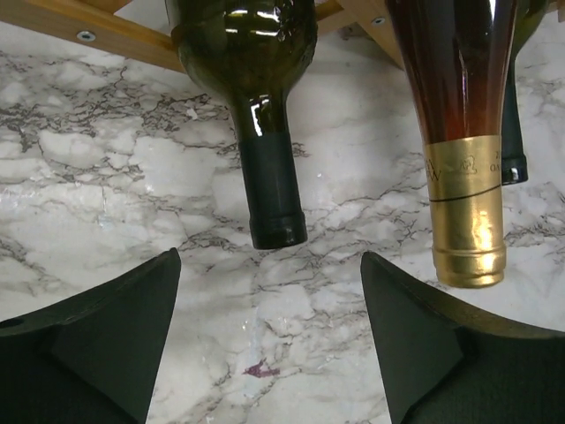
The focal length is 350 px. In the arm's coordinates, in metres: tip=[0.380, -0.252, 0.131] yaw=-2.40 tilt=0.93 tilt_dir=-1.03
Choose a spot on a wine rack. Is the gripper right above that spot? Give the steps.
Wine rack: at (86, 22)
Spot straight below the gripper: (236, 245)
Gap right in the image ≈ -0.077 m
Gap up in the image ≈ 0.102 m
Image right, in the arm's axes = (cos(yaw), sin(yaw)) = (cos(-2.40), sin(-2.40)) = (-0.737, -0.675)
Image up, in the arm's axes = (-sin(yaw), cos(yaw)) = (0.675, -0.737)
Move = gap right * image right + gap up * image up = -0.077 * (-0.737, -0.675) + 0.102 * (0.675, -0.737) = (0.126, -0.023) m
Target = tip + move = (0.380, -0.252) + (0.126, -0.023) = (0.506, -0.275) m
Length of the move = sqrt(0.126^2 + (-0.023)^2) = 0.128 m
Lined up (within 0.02 m)? 0.128 >= 0.02, so no
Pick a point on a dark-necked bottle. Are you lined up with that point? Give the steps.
Dark-necked bottle: at (531, 13)
Spot straight below the gripper: (236, 245)
Gap right in the image ≈ 0.153 m
Gap up in the image ≈ 0.136 m
Image right, in the arm's axes = (cos(yaw), sin(yaw)) = (cos(-2.40), sin(-2.40)) = (-0.737, -0.675)
Image up, in the arm's axes = (-sin(yaw), cos(yaw)) = (0.675, -0.737)
Move = gap right * image right + gap up * image up = 0.153 * (-0.737, -0.675) + 0.136 * (0.675, -0.737) = (-0.021, -0.204) m
Target = tip + move = (0.380, -0.252) + (-0.021, -0.204) = (0.359, -0.456) m
Length of the move = sqrt((-0.021)^2 + (-0.204)^2) = 0.205 m
Lined up (within 0.02 m)? 0.205 >= 0.02, so no
